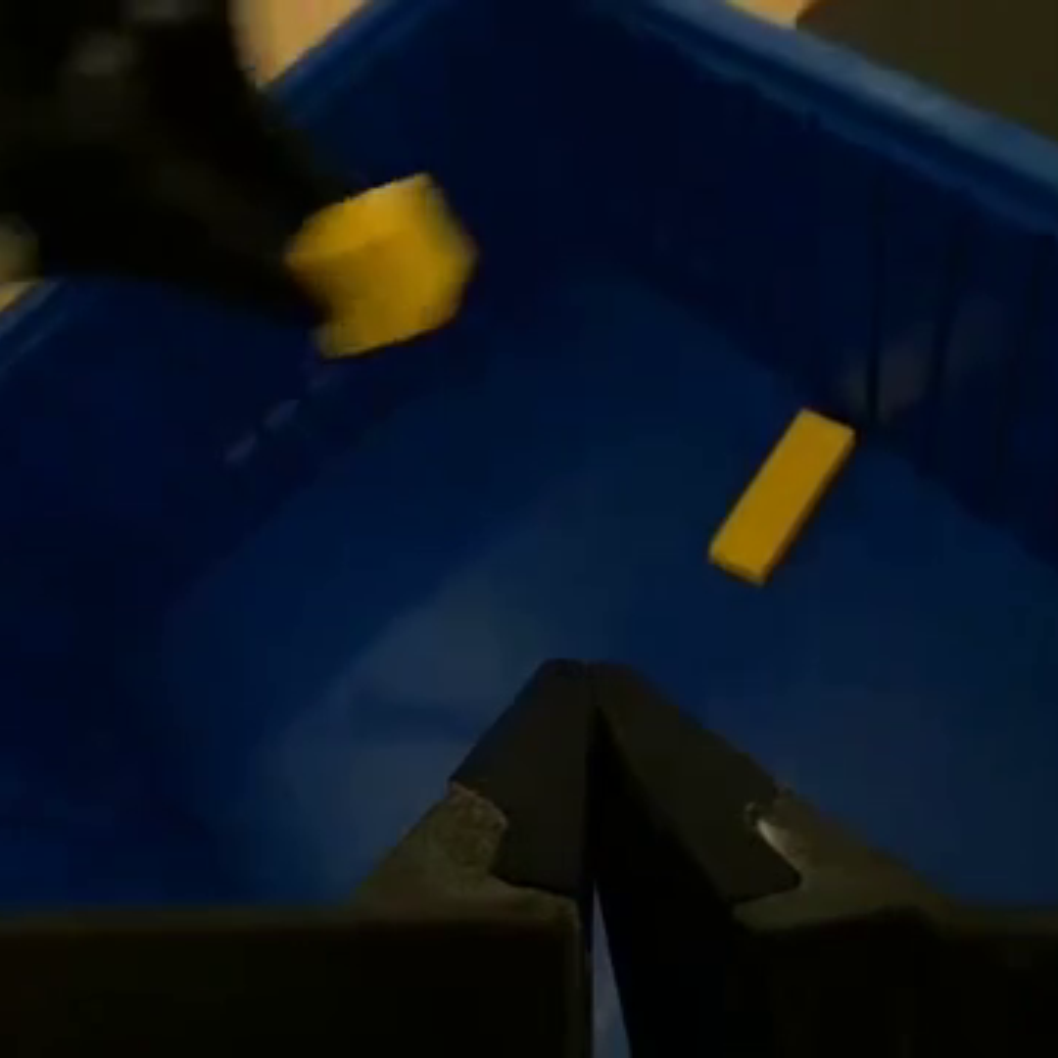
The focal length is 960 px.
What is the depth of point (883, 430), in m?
0.451
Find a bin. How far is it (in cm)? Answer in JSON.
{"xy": [186, 568], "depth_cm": 55.4}
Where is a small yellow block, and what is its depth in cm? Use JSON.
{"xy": [762, 527], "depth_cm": 46.1}
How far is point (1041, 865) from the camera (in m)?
0.368
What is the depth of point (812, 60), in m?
0.333
